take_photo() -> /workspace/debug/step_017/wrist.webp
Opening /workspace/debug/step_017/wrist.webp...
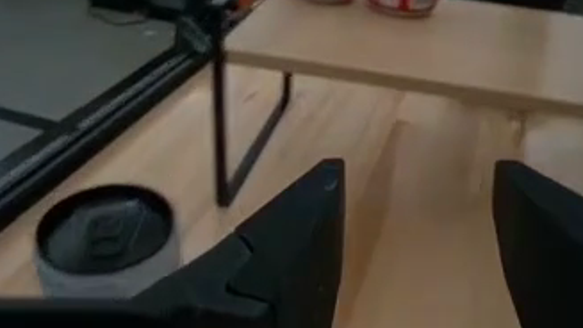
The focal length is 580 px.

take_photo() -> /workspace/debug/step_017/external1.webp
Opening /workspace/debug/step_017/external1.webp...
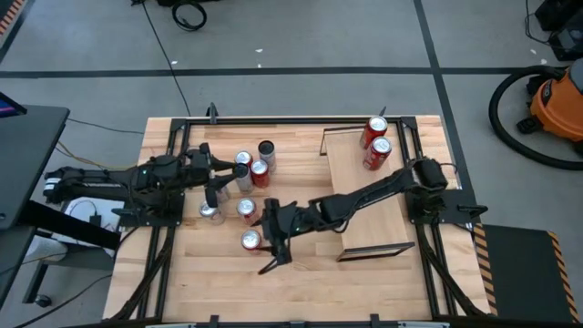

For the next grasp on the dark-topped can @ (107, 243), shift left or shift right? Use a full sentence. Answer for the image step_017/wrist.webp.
In the photo, the dark-topped can @ (107, 243) is found to the left of the gripper.
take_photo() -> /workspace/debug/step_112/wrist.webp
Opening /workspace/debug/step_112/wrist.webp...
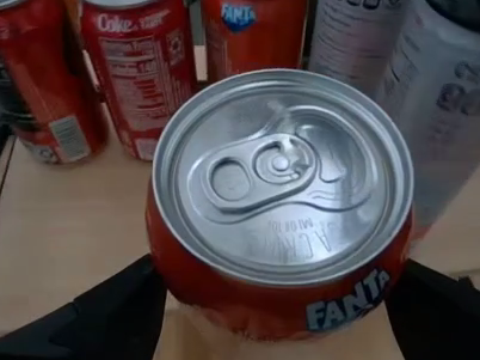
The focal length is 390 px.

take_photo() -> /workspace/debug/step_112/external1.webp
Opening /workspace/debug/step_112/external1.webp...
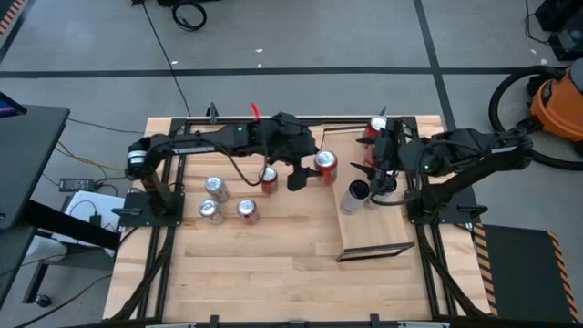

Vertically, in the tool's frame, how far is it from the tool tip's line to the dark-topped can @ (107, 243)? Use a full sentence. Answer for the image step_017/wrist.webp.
For the arm to point straight at the dark-topped can @ (107, 243), its up/down shift in the gripper's own frame is 3.2 inches down.
